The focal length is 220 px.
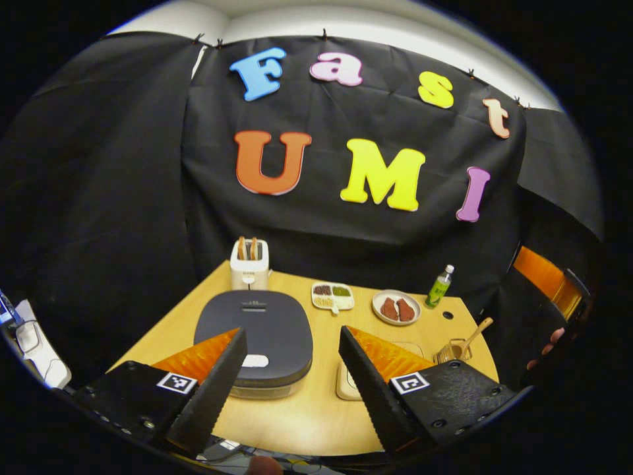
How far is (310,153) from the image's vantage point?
2.532 ft

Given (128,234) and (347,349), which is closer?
(347,349)

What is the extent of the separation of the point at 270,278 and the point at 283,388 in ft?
1.76

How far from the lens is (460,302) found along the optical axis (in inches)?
28.50

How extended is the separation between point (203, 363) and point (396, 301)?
737mm

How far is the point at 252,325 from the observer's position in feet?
1.07

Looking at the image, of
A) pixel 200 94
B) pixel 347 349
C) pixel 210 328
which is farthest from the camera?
pixel 200 94

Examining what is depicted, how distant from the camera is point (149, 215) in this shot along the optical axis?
2.160 feet

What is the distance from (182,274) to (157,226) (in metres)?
0.32

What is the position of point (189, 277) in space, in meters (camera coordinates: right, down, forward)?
(-0.653, 0.236, 0.929)

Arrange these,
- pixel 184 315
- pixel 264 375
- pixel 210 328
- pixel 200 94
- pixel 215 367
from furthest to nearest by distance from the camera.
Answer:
pixel 200 94, pixel 184 315, pixel 210 328, pixel 264 375, pixel 215 367

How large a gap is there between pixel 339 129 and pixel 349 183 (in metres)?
0.26

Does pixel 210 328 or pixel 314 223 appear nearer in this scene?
pixel 210 328

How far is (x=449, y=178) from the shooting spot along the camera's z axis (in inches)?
29.21

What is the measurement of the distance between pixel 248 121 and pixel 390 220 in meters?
0.76

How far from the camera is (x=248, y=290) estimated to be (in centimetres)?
42.2

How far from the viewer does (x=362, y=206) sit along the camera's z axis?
82.9 cm

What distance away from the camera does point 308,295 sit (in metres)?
0.71

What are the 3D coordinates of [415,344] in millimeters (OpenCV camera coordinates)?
(306, 360, 504)

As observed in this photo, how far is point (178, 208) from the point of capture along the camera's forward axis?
0.80m

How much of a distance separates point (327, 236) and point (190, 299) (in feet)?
1.92

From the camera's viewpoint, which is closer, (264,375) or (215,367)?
(215,367)

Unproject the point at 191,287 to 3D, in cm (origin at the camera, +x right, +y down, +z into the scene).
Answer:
(-66.1, 30.7, 94.8)
